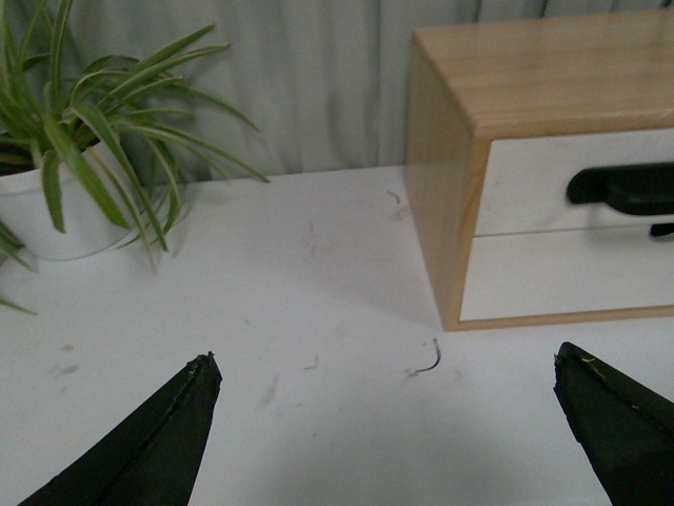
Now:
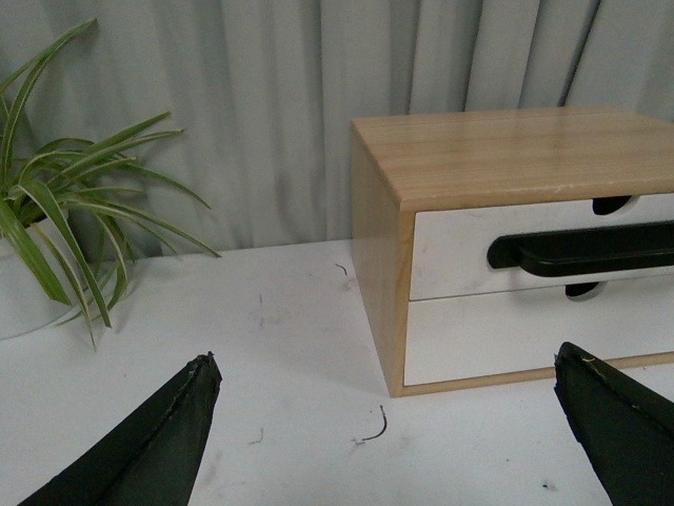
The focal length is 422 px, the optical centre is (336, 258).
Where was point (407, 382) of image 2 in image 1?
[463, 317]
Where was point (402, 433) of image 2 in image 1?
[456, 367]
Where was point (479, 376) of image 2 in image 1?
[539, 315]
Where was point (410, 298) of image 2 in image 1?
[475, 234]
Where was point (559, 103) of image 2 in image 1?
[662, 5]
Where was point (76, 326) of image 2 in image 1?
[136, 249]
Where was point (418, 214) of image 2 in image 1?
[494, 142]
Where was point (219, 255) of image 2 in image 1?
[268, 180]
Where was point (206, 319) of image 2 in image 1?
[259, 246]
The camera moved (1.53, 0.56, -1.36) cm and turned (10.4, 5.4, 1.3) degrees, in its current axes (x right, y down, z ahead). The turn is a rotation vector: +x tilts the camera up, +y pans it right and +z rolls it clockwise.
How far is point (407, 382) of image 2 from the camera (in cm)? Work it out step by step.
In image 1: (463, 317)
Lens distortion: small
With the camera's turn undone = (463, 317) rotated by (-10.4, -5.4, -1.3) degrees = (427, 393)
Shift in x = 427 - 407 = 20 px
Pixels from centre = 427 - 336 = 91 px
Depth = (focal length * move right - pixels from centre * move ahead) / shift = (422 * 1.53 - 91 * (-1.36)) / 20 = (645.66 - (-123.76)) / 20 = 769.42 / 20 = 38.5 cm
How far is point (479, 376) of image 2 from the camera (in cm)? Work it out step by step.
In image 1: (539, 315)
Lens distortion: small
With the camera's turn undone = (539, 315) rotated by (-10.4, -5.4, -1.3) degrees = (501, 388)
Shift in x = 501 - 479 = 22 px
Pixels from centre = 501 - 336 = 165 px
Depth = (focal length * move right - pixels from centre * move ahead) / shift = (422 * 1.53 - 165 * (-1.36)) / 22 = (645.66 - (-224.4)) / 22 = 870.06 / 22 = 39.5 cm
